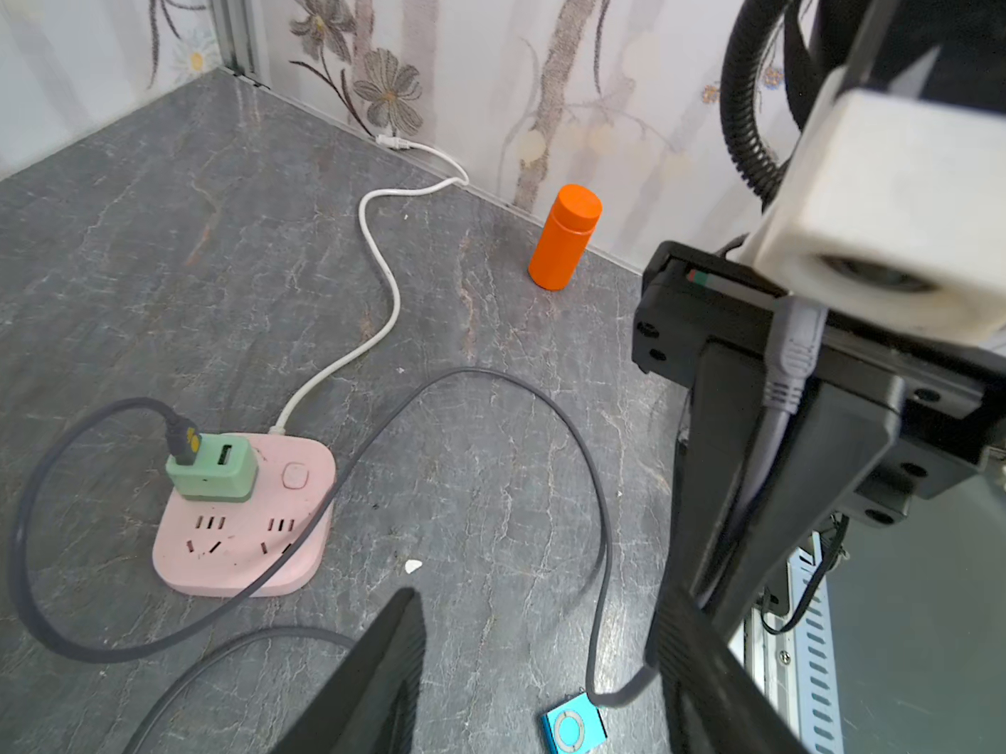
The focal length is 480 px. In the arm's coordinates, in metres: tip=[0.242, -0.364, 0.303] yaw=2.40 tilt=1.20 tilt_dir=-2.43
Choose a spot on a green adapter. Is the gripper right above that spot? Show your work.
Green adapter: pixel (217, 479)
Where the gripper would land: (399, 727)
Offset right in the picture ≈ -0.135 m
Offset up in the picture ≈ 0.107 m
Picture right, in the arm's axes = (cos(yaw), sin(yaw)) = (cos(2.40), sin(2.40)) = (-0.737, 0.675)
Picture up, in the arm's axes = (-sin(yaw), cos(yaw)) = (-0.675, -0.737)
Move = offset right * picture right + offset up * picture up = -0.135 * (-0.737, 0.675) + 0.107 * (-0.675, -0.737) = (0.027, -0.170) m
Goal = tip + move = (0.242, -0.364) + (0.027, -0.170) = (0.269, -0.534) m
Length of the move = sqrt(0.027^2 + (-0.170)^2) = 0.172 m
Lined up (within 0.02 m)? 0.172 >= 0.02, so no
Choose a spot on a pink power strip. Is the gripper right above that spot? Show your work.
Pink power strip: pixel (221, 540)
Where the gripper would land: (399, 727)
Offset right in the picture ≈ -0.131 m
Offset up in the picture ≈ 0.085 m
Picture right, in the arm's axes = (cos(yaw), sin(yaw)) = (cos(2.40), sin(2.40)) = (-0.737, 0.675)
Picture up, in the arm's axes = (-sin(yaw), cos(yaw)) = (-0.675, -0.737)
Move = offset right * picture right + offset up * picture up = -0.131 * (-0.737, 0.675) + 0.085 * (-0.675, -0.737) = (0.039, -0.151) m
Goal = tip + move = (0.242, -0.364) + (0.039, -0.151) = (0.281, -0.515) m
Length of the move = sqrt(0.039^2 + (-0.151)^2) = 0.156 m
Lined up (within 0.02 m)? 0.156 >= 0.02, so no
